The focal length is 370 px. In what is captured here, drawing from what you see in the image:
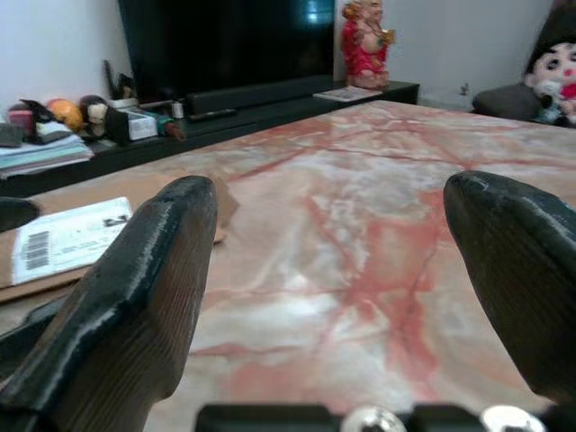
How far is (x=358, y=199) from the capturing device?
0.396 m

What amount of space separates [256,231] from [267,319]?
0.372 feet

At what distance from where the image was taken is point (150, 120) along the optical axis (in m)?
1.139

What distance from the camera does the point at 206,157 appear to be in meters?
0.541

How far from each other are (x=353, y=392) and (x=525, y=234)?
0.522 feet

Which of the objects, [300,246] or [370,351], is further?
[300,246]

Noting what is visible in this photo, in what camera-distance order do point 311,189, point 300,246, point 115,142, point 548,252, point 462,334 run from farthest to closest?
1. point 115,142
2. point 311,189
3. point 300,246
4. point 462,334
5. point 548,252

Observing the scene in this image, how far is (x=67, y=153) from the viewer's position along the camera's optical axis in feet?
3.141

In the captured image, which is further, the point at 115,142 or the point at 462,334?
the point at 115,142

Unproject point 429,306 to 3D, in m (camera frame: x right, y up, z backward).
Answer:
(0.099, -0.065, -0.251)

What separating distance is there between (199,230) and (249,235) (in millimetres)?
255

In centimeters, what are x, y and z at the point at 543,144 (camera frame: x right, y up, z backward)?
(38.8, 10.3, -54.4)

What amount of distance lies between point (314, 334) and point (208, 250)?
0.520ft

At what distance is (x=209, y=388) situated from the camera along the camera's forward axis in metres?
0.199

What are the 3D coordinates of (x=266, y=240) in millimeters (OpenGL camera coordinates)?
(-18, -25, -328)

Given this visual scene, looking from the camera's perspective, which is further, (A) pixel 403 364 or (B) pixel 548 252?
(A) pixel 403 364

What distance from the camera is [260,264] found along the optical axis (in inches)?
11.68

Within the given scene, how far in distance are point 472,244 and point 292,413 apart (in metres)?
0.061

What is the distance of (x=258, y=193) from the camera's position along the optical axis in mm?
420

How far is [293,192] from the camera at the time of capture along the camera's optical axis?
0.417 metres

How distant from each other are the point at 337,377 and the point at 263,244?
0.145 metres

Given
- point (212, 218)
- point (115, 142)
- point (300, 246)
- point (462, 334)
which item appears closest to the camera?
point (212, 218)

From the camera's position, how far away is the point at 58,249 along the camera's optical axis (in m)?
0.307
